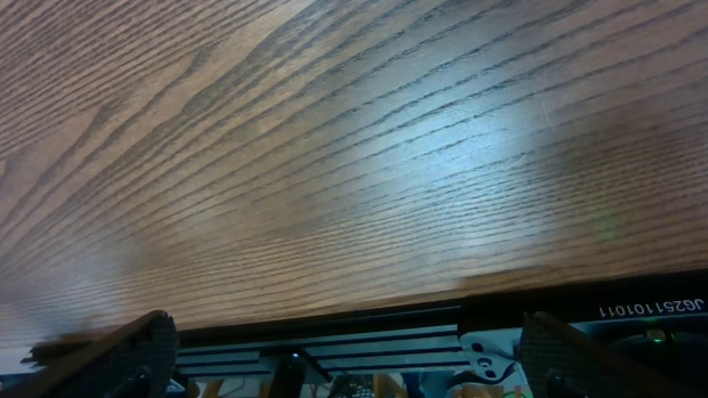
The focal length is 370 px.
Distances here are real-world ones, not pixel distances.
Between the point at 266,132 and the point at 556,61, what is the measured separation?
134mm

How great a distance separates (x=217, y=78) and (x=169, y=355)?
0.128 meters

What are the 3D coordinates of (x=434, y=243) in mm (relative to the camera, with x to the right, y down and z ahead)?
(48, 26, 221)

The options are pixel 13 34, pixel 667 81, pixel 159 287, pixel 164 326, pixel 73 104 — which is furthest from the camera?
pixel 159 287

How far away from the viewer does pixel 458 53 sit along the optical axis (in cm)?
14.8

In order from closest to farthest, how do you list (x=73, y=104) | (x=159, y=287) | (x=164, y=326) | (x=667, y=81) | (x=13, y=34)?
1. (x=164, y=326)
2. (x=667, y=81)
3. (x=13, y=34)
4. (x=73, y=104)
5. (x=159, y=287)

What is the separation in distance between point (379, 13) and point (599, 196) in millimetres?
136

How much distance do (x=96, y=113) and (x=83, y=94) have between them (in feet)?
0.038

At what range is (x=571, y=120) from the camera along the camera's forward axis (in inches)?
6.23

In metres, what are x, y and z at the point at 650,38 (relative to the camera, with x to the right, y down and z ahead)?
(0.107, -0.058, 0.134)

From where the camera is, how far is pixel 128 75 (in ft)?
0.595

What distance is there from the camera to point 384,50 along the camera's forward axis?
0.502ft

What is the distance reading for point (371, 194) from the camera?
205 mm

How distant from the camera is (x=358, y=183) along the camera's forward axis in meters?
0.201

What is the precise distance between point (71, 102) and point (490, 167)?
8.87 inches

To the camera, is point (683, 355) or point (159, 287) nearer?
point (683, 355)

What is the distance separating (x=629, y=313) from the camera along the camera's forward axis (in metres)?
0.187

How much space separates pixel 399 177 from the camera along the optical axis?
0.194 meters

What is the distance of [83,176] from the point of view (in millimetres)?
236

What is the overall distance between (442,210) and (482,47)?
8.8cm

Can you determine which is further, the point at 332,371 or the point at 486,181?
the point at 332,371

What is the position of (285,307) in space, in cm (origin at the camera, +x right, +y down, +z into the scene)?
(-5.5, 8.7, 29.6)

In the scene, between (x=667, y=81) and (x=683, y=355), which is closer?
(x=667, y=81)
